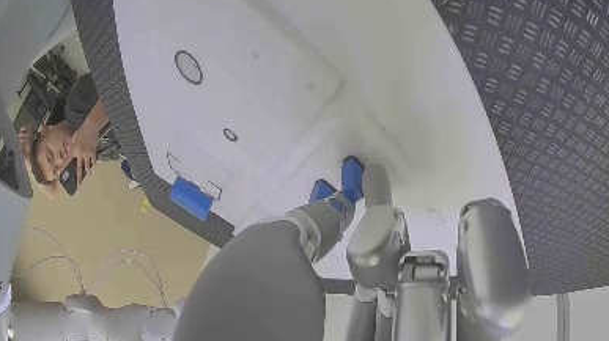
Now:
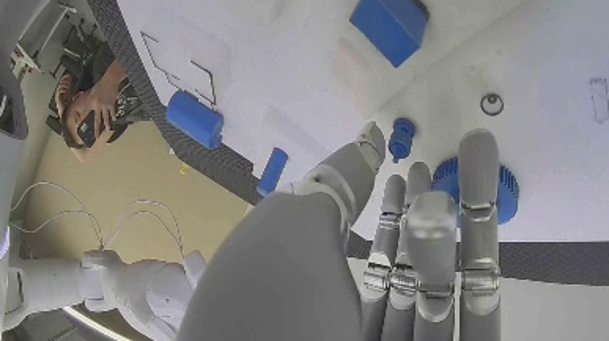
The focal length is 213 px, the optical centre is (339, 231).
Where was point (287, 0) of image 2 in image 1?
[275, 170]
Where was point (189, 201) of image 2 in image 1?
[152, 242]
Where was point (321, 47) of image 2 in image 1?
[293, 191]
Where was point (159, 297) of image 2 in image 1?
[155, 337]
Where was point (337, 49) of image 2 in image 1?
[302, 194]
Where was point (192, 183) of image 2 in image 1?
[155, 223]
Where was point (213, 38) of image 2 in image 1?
[221, 164]
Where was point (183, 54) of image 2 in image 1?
[201, 173]
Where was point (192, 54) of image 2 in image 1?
[208, 174]
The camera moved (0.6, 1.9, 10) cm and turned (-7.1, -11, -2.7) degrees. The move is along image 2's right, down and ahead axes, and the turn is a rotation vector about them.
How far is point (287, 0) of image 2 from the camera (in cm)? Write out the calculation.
Match in image 1: (275, 170)
Lens distortion: too large to triangulate
Depth ≈ 7.3 cm
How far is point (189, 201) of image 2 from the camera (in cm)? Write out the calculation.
Match in image 1: (152, 242)
Lens distortion: too large to triangulate
Depth ≈ 154.5 cm
